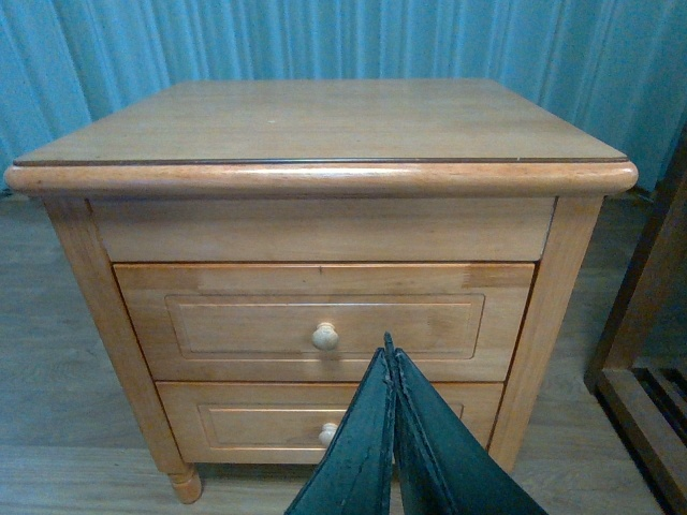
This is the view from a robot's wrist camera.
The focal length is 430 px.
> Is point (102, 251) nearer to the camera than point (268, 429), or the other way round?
point (102, 251)
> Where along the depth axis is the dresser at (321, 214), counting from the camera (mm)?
347
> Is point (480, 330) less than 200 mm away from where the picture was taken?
no
